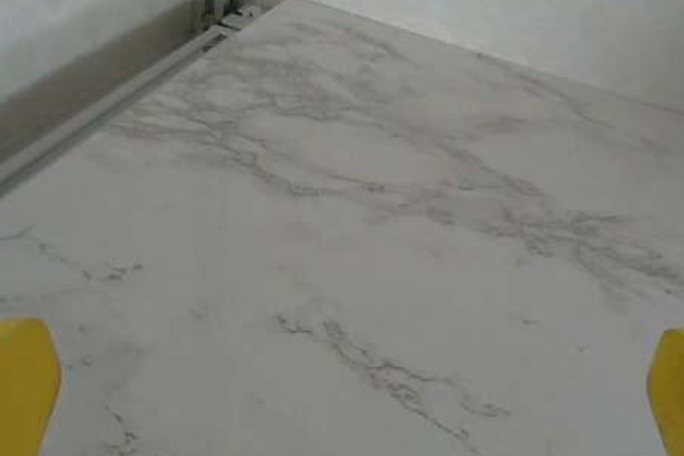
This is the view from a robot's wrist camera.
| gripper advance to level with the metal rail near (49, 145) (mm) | 218 |
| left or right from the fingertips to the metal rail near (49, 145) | left |
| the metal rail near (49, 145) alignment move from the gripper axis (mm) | left by 170; down by 75 |
